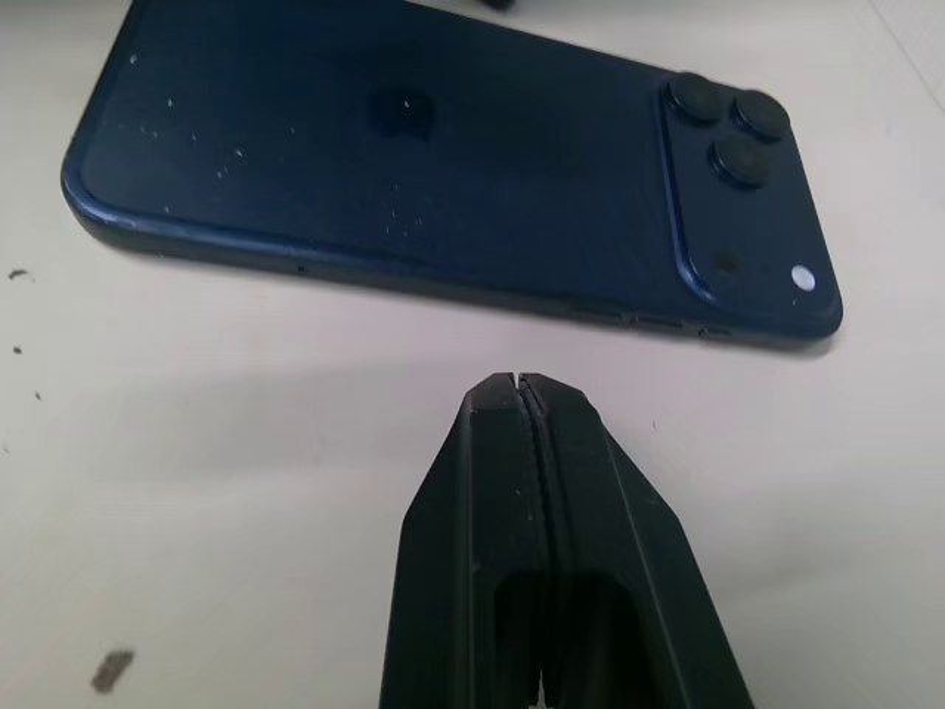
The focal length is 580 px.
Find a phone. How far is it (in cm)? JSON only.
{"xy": [389, 144], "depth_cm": 13.0}
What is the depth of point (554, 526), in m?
0.06
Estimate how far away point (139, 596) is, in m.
0.09
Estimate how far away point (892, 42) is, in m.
0.23
